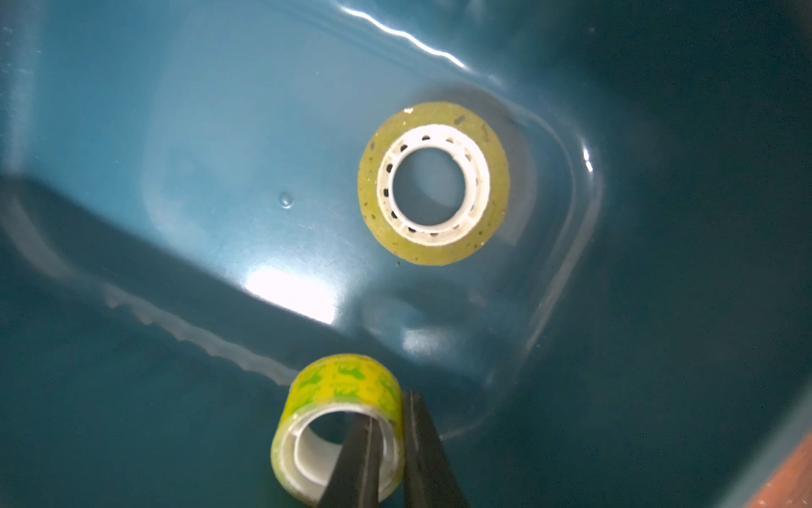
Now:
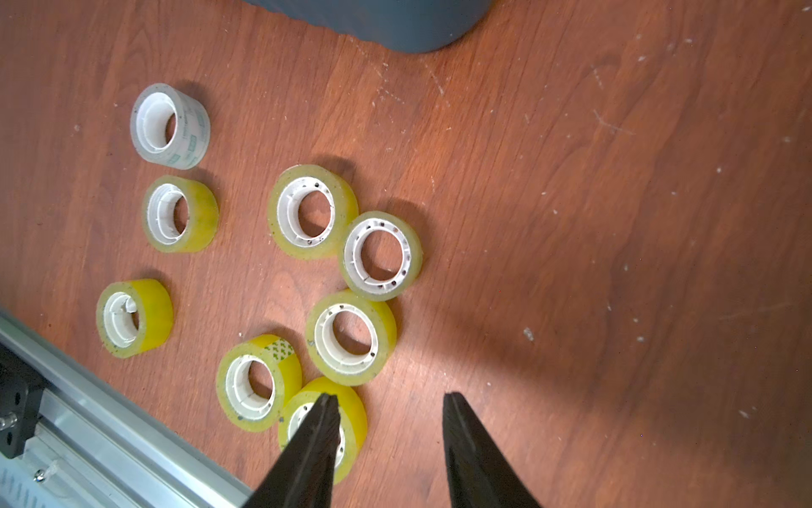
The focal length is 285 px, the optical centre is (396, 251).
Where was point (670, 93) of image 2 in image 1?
out of view
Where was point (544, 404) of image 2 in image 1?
out of view
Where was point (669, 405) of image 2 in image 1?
out of view
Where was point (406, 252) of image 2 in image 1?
out of view
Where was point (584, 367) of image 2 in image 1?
out of view
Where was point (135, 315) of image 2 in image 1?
out of view
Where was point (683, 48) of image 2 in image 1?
out of view
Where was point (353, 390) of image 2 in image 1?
out of view
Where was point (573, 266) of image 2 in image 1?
out of view
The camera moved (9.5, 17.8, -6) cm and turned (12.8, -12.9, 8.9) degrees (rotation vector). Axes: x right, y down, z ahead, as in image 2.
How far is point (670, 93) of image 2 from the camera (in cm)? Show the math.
Same point in image 1: out of view, so can't triangulate
Depth: about 12.4 cm
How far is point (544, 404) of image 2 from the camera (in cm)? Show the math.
Same point in image 1: out of view, so can't triangulate
Depth: about 13.9 cm
